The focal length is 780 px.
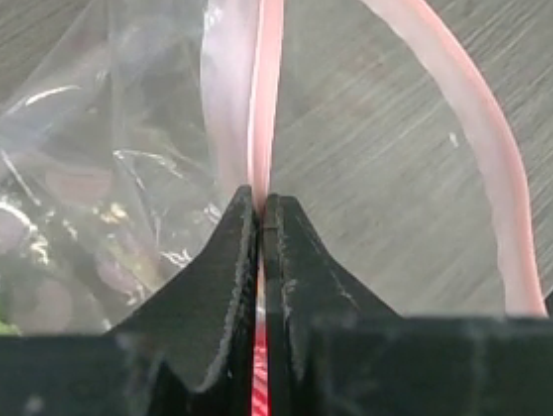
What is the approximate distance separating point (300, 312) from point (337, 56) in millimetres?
322

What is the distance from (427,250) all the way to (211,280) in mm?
308

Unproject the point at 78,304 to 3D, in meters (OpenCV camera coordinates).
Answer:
(-0.079, 0.038, 0.318)

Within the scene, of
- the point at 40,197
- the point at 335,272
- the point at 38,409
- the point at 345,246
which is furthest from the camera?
the point at 345,246

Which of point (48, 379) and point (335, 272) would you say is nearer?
point (48, 379)

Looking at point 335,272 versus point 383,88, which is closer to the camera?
point 335,272

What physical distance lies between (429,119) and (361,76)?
0.044m

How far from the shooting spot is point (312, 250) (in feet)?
0.381

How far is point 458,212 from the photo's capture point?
0.407 metres

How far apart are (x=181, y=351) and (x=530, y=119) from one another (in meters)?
0.387

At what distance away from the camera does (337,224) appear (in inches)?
15.16

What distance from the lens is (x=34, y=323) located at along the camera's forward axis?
315mm

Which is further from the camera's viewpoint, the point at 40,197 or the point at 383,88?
the point at 383,88

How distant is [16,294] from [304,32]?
188 millimetres

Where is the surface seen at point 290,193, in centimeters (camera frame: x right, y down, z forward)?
(0.7, -0.8, 38.0)

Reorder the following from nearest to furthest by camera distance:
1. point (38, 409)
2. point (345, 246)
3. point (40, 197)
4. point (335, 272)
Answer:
1. point (38, 409)
2. point (335, 272)
3. point (40, 197)
4. point (345, 246)

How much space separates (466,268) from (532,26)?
0.148 m

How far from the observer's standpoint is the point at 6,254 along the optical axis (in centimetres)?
31.6

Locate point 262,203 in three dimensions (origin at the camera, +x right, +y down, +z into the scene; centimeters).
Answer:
(-0.3, -0.1, 14.5)

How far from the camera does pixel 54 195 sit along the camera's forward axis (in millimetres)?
323

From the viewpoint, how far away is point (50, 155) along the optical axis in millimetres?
328

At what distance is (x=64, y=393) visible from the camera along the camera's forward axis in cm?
3.3

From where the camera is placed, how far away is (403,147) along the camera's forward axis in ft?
1.320
